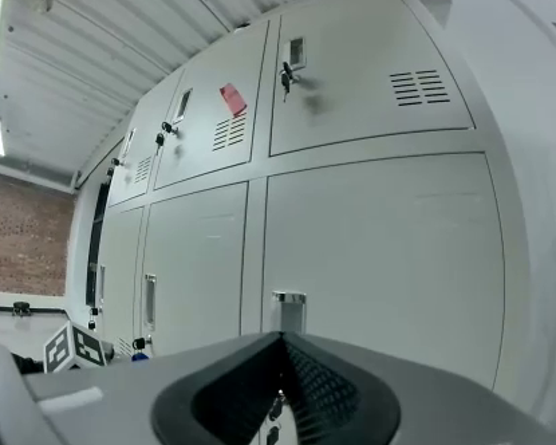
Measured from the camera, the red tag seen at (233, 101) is fourteen inches away.
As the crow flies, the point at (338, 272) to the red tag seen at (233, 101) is fourteen inches.
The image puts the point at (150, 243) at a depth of fourteen inches.
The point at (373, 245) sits eight inches from the camera.
